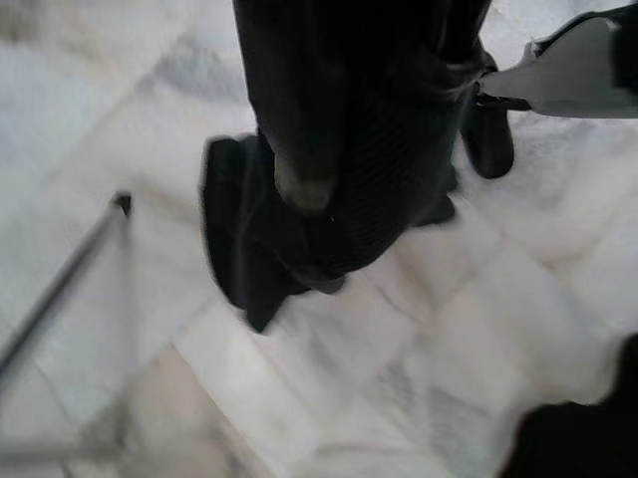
Give me the difference in range between the spot at 368,378 and the spot at 616,67, the first being farther. Measure in centimetres.
35.1 centimetres

Estimate the distance that separates the spot at 469,141 and the spot at 152,100. Measure in centimetres.
49.4 centimetres

If you measured from the camera, would the spot at 44,308 or the spot at 469,141 be closer?
the spot at 44,308

Distance, the spot at 368,378 to the spot at 102,83 (centimetres)?
62.8 centimetres

What depth does the camera see the spot at 152,100 at (centimetres)?
61.7 centimetres

Looking at this photo, what's the depth of the spot at 492,452 (centimetres)?
65.6 centimetres

What is the depth value of the spot at 102,83 (centimetres)?
61.6 centimetres

distance the spot at 616,67 and the spot at 492,452
Measure in centimetres.
60.0 centimetres

